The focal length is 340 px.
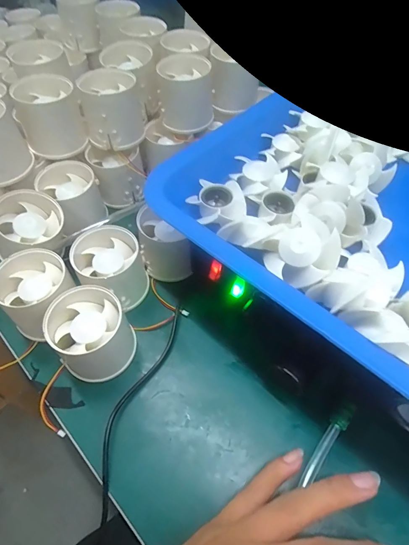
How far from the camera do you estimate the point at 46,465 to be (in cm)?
84.0

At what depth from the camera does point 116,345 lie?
0.879 feet

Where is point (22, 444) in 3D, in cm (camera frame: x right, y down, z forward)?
(-46.8, 44.0, 86.3)

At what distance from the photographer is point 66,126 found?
0.31m

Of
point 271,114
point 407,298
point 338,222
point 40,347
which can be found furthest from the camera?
point 271,114

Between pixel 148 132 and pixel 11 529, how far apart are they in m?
0.93

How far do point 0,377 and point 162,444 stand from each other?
57.4cm

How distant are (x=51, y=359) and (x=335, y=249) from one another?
221mm

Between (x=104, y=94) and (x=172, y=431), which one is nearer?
(x=172, y=431)

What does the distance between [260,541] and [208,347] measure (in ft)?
0.43

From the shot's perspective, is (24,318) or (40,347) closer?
(24,318)

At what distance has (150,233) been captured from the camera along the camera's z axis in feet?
0.94

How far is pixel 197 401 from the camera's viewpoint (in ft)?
0.80

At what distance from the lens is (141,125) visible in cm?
32.8

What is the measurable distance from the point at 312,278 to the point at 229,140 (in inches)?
5.56

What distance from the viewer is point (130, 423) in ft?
0.77

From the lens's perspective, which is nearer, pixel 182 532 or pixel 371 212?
pixel 182 532

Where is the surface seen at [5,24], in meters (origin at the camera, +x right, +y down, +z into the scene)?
(-0.287, -0.358, 0.485)

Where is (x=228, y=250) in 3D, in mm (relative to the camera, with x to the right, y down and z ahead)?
(15, -14, 210)

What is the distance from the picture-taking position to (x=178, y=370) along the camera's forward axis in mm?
259

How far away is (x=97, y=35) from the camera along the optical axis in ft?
1.36

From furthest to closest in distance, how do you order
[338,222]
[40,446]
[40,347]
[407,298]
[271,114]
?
[40,446] → [271,114] → [40,347] → [338,222] → [407,298]
